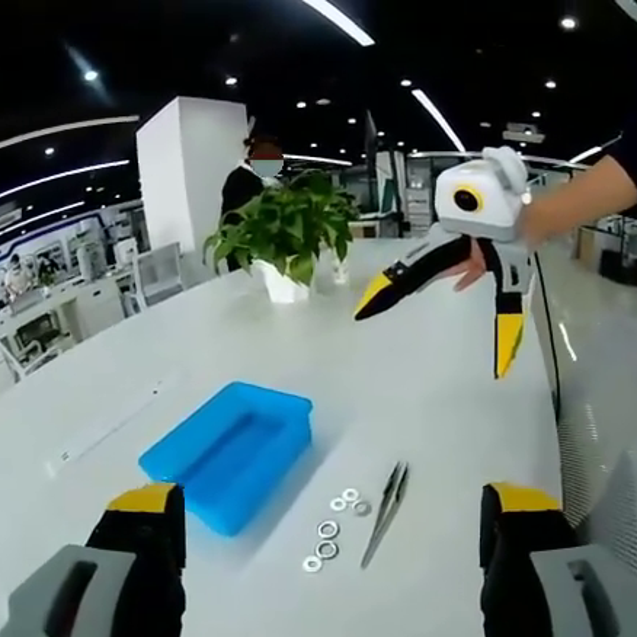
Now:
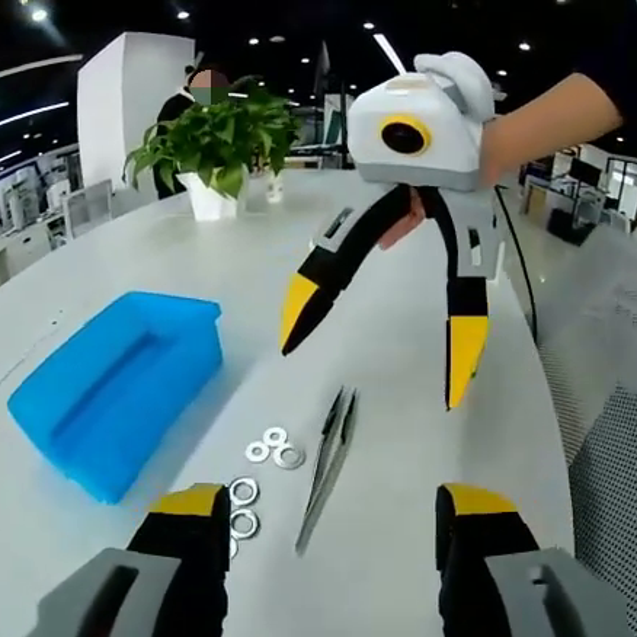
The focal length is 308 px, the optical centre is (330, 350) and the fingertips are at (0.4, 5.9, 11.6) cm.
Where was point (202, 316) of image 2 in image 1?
[298, 409]
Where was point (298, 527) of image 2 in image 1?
[363, 552]
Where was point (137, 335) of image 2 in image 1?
[241, 414]
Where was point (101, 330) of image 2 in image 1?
[213, 411]
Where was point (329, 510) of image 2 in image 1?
[385, 543]
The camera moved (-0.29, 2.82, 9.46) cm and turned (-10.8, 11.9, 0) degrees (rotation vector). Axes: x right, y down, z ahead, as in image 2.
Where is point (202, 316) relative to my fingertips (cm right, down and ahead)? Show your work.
Match in image 1: (298, 409)
Lens distortion: too large to triangulate
Estimated depth ~ 22.9 cm
Right of the camera ~ -10.2 cm
Down from the camera ~ -2.8 cm
Offset = (right, down, depth) - fingertips = (-10.2, -2.8, 22.9) - (0.4, 5.9, 11.6) = (-10.6, -8.7, 11.3) cm
Is that point where the fingertips would close? no
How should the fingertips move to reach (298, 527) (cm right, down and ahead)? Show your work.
Match in image 1: (363, 552)
Lens distortion: too large to triangulate
Estimated depth ~ 14.5 cm
Right of the camera ~ -1.7 cm
Down from the camera ~ 9.5 cm
Offset = (right, down, depth) - fingertips = (-1.7, 9.5, 14.5) - (0.4, 5.9, 11.6) = (-2.1, 3.6, 2.9) cm
Is that point where the fingertips would close? no
